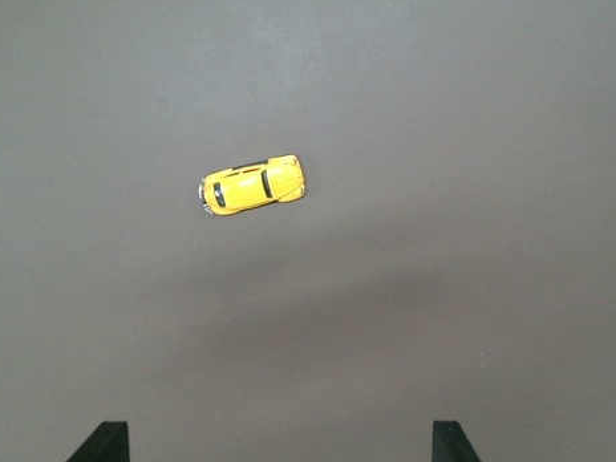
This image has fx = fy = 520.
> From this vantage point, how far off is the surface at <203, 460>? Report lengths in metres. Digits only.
0.621
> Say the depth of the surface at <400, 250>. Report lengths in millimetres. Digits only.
573
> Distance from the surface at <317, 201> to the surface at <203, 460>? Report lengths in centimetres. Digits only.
34.5
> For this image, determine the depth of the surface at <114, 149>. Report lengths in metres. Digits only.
0.546
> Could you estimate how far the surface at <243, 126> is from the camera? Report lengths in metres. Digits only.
0.544
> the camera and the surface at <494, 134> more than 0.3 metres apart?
Yep
